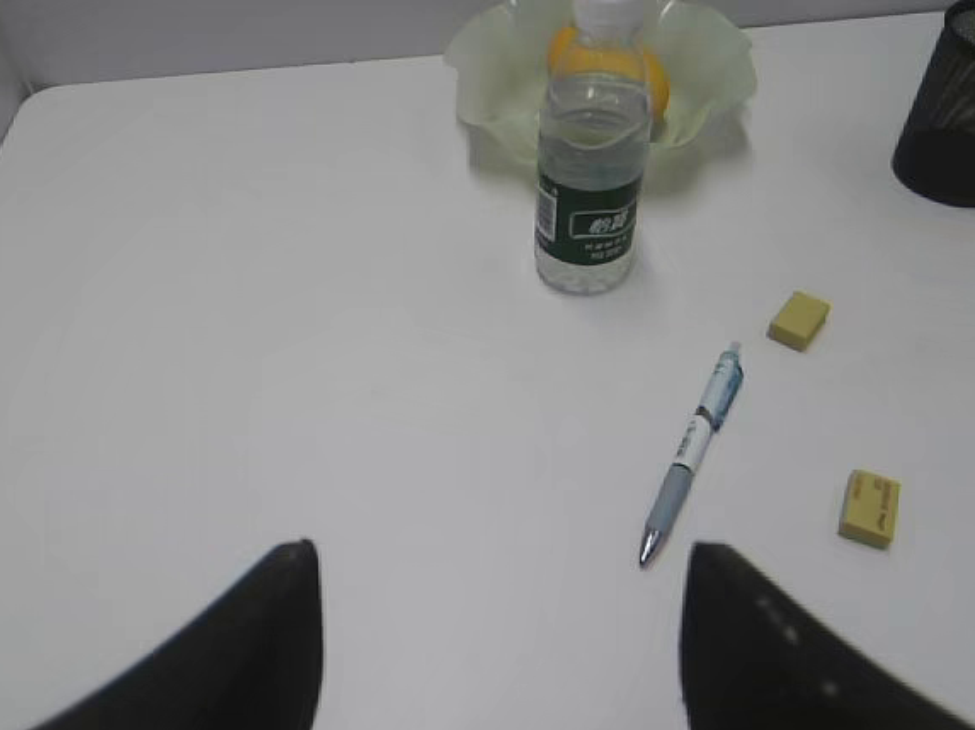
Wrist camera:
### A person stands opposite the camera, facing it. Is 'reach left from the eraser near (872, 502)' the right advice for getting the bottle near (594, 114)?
no

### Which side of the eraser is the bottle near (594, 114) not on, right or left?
right

